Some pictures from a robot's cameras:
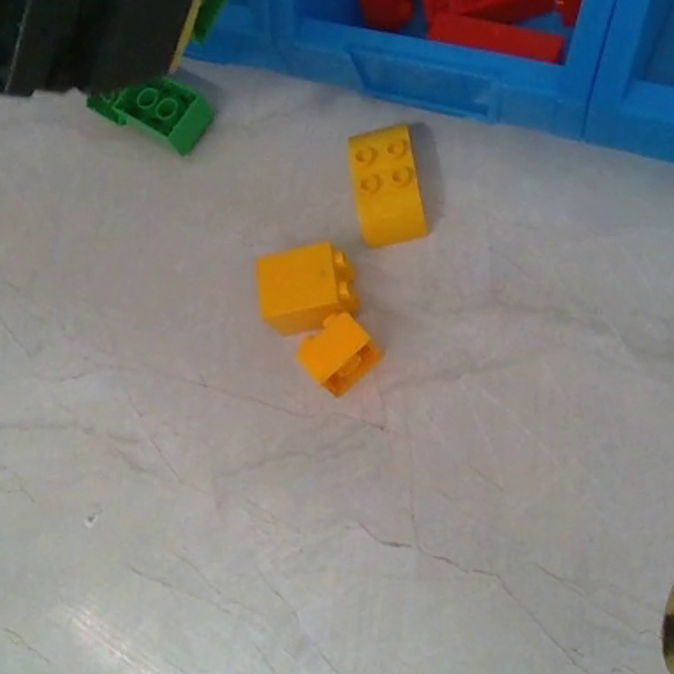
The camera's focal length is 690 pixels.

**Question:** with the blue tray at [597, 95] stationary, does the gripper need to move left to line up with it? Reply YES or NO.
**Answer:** NO

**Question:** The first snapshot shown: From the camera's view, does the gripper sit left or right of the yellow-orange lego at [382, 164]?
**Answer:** left

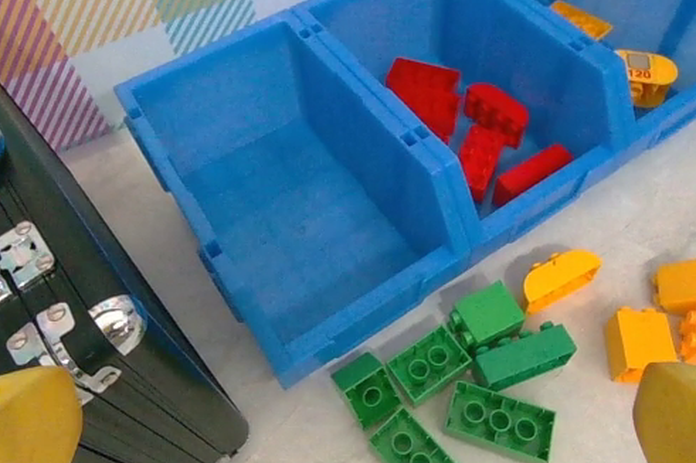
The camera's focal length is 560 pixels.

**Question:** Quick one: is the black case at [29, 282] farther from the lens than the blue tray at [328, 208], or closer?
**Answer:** closer

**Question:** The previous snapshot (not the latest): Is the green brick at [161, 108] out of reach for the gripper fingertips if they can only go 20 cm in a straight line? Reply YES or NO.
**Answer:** YES

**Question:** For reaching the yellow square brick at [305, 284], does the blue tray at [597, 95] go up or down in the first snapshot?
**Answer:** down

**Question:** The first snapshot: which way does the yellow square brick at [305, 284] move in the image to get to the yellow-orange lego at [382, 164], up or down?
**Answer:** up

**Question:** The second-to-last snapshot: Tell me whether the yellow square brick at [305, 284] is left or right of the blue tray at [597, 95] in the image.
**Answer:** left

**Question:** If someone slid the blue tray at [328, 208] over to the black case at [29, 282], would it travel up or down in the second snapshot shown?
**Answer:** down

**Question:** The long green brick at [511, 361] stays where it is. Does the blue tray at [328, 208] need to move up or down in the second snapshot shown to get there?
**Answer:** down

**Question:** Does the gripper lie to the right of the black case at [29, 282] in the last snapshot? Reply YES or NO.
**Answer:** YES

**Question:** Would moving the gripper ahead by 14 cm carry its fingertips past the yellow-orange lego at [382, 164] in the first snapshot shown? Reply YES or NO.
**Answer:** NO

